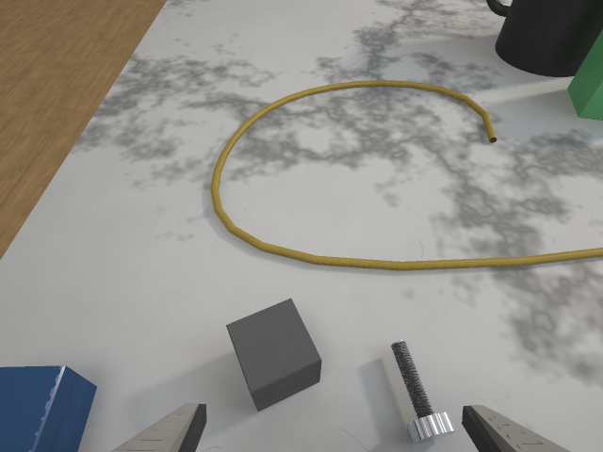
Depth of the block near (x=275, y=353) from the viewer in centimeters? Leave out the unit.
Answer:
16.3
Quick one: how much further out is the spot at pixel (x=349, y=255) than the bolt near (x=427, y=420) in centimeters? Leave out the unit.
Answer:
7.4
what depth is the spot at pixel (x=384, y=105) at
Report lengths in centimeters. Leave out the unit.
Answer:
33.1
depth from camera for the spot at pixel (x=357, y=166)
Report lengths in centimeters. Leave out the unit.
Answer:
28.3
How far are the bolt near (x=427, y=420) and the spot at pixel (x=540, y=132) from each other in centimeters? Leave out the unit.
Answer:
25.8
